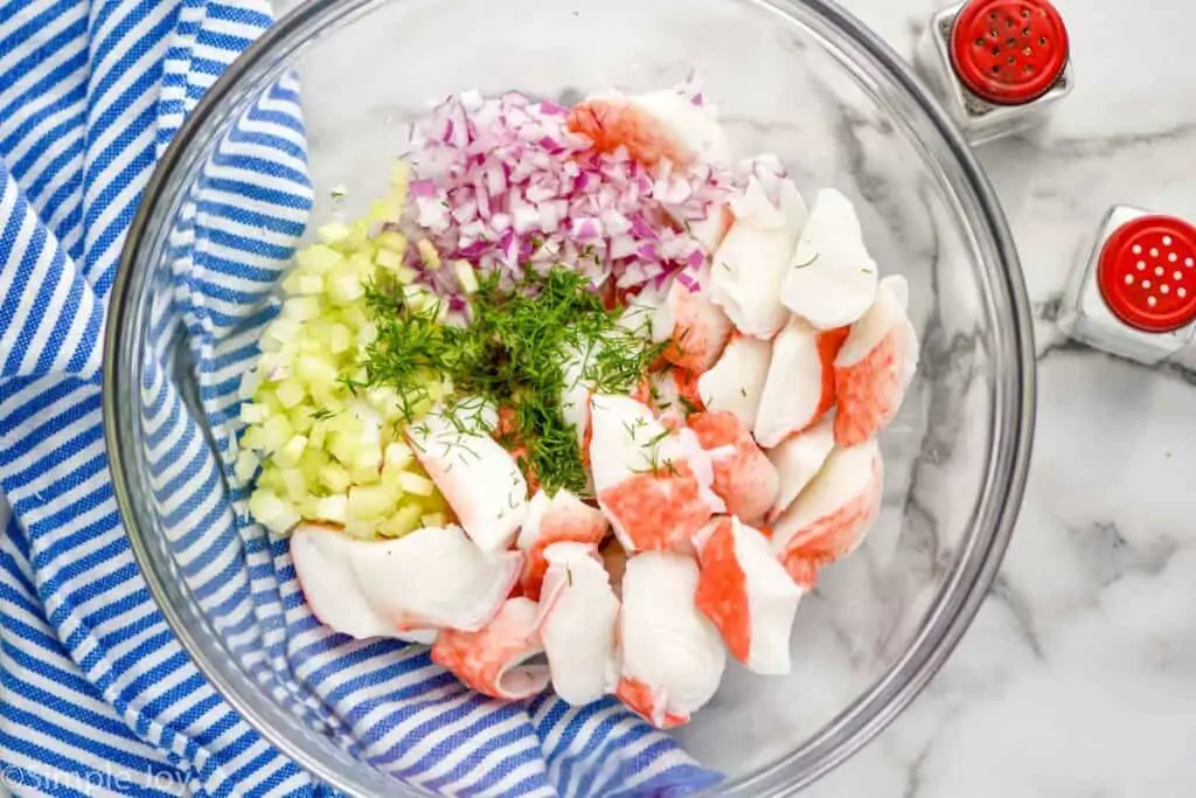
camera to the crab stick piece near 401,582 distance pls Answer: Roughly 58.5 centimeters.
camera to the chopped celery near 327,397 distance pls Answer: Roughly 59.6 centimeters.
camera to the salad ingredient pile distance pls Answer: Roughly 59.3 centimeters.
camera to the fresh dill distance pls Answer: Roughly 60.0 centimeters.
